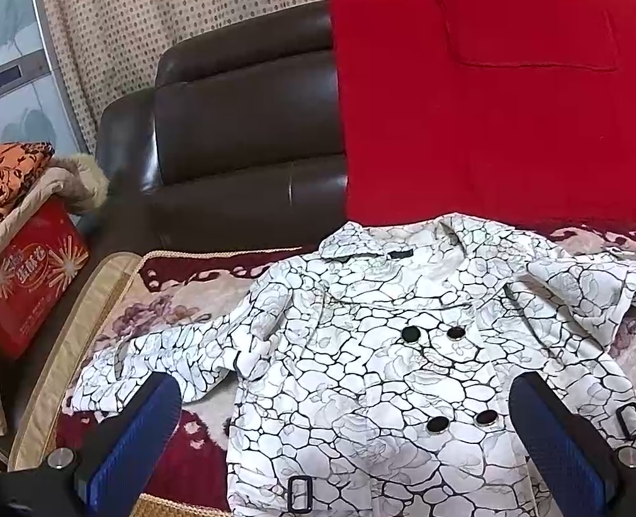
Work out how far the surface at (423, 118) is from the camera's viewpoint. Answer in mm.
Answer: Around 580 millimeters.
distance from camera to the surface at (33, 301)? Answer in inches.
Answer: Around 23.5 inches.
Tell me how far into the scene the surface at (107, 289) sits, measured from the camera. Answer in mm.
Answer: Around 730 millimeters.
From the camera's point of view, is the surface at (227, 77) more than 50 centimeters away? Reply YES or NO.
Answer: YES.
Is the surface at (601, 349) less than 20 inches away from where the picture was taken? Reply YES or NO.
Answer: YES.
